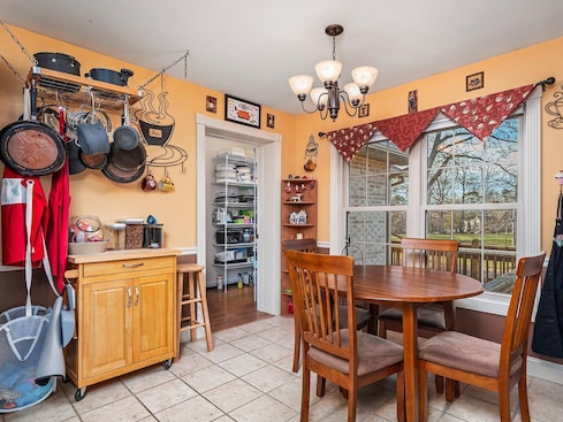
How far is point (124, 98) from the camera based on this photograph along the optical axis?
2.59 m

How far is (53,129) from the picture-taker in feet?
7.61

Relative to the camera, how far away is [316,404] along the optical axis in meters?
2.09

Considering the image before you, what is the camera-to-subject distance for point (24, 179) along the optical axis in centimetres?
224

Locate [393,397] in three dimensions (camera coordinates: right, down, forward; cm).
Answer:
(75, 125, 215)

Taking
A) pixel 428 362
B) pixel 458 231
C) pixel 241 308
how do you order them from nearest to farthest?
pixel 428 362
pixel 458 231
pixel 241 308

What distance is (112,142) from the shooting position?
9.01 ft

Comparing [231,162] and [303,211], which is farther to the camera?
[231,162]

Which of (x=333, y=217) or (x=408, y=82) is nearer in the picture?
(x=408, y=82)

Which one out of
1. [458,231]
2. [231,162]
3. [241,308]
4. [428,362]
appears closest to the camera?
[428,362]

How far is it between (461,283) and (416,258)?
2.90 ft

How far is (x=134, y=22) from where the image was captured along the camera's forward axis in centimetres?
233

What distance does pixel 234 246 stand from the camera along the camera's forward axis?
5.51m

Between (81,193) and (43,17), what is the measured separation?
1.22 meters

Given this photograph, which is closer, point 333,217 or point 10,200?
point 10,200

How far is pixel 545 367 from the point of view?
2305 millimetres

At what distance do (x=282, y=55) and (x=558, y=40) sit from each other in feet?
6.85

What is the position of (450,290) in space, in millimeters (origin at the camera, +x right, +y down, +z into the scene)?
(952, 444, 1776)

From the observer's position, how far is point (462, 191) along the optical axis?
287 cm

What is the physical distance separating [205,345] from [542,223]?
301 centimetres

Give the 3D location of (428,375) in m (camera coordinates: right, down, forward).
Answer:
(1.13, 1.26, 2.44)

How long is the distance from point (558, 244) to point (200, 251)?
3.02 meters

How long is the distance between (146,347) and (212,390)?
0.60 meters
